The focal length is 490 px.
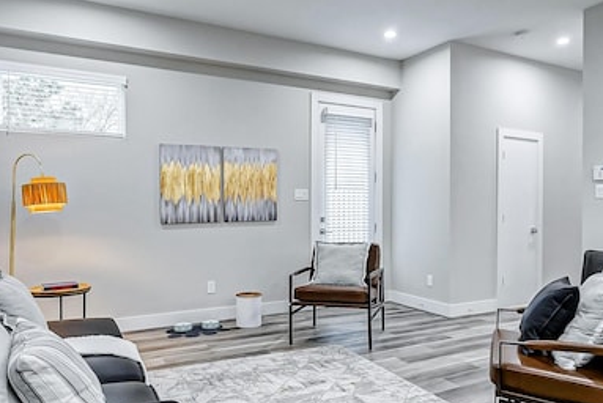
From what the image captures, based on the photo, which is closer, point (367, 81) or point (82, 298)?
point (82, 298)

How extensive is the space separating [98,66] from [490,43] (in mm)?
3905

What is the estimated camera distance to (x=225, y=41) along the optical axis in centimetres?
500

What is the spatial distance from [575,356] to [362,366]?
171 cm

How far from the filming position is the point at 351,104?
229 inches

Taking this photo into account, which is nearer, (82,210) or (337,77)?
(82,210)

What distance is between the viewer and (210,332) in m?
4.61

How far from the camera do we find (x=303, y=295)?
168 inches

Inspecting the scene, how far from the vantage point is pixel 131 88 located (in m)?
4.84

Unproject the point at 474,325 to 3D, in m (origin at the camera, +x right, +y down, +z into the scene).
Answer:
(1.73, 1.23, 4.72)

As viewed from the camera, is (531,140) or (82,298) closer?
(82,298)

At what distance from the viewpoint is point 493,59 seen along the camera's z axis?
17.9 ft

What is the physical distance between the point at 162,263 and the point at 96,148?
1.20 meters

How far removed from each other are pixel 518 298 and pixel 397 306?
4.68ft

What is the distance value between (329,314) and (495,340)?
304 centimetres

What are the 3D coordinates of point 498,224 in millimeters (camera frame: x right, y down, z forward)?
(2232, 260, 5399)

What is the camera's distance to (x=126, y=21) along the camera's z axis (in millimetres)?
4635

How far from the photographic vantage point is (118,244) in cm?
472

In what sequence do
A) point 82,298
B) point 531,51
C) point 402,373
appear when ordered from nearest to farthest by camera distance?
1. point 402,373
2. point 82,298
3. point 531,51

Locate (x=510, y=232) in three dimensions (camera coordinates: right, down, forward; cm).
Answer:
(243, 36, 550)

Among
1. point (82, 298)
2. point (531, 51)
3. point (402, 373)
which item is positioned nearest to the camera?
point (402, 373)

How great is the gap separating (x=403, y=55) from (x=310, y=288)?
3061 mm

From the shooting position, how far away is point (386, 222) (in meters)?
6.00
